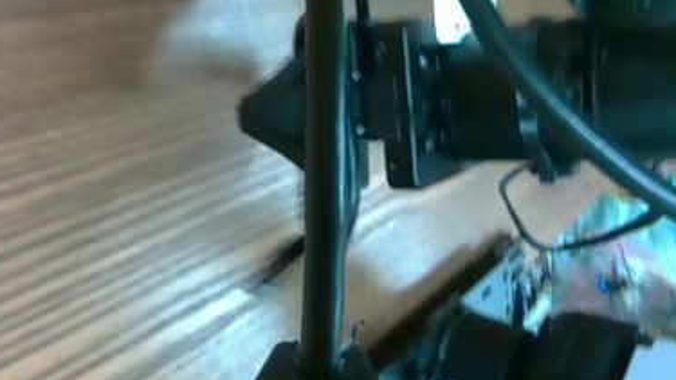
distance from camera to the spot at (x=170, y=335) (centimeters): 31.2
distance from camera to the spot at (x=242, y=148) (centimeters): 33.0
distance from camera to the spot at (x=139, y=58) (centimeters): 27.7
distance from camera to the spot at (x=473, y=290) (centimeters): 49.5
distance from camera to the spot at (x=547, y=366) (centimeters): 39.3
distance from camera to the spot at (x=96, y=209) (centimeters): 27.3
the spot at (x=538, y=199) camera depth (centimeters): 62.3
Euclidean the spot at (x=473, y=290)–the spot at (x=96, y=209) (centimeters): 32.6
